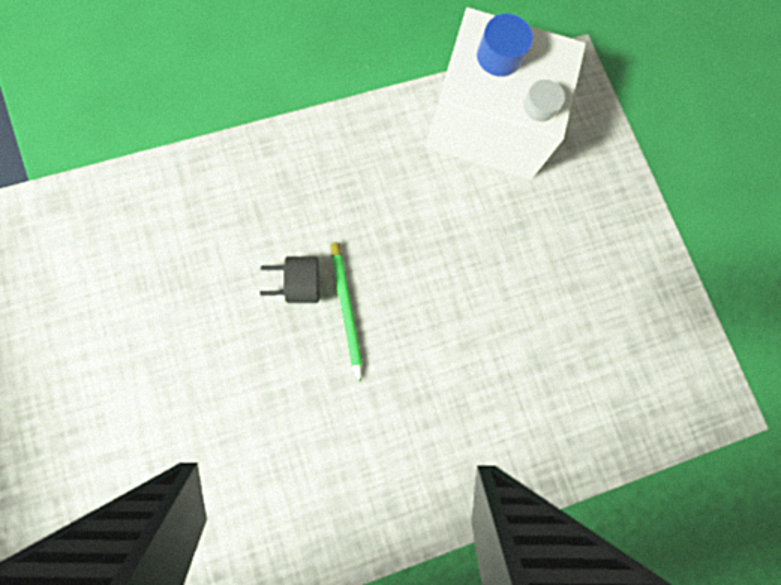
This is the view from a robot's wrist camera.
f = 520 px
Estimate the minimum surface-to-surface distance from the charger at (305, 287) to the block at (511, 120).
about 0.131 meters

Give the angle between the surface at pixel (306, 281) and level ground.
about 4°

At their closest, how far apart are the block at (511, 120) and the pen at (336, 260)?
about 0.109 meters

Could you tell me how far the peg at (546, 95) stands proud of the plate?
about 0.013 meters

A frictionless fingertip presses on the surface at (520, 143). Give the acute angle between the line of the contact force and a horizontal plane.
about 0°

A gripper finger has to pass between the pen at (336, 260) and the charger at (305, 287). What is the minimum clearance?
about 0.010 meters

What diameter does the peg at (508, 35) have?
about 0.034 meters

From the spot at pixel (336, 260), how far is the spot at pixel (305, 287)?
about 0.038 meters

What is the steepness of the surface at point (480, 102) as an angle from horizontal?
about 1°

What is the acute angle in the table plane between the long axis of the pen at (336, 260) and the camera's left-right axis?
about 79°

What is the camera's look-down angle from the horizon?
about 76°

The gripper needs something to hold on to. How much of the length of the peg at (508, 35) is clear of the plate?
about 0.021 meters

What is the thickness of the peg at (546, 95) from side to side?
about 0.025 meters

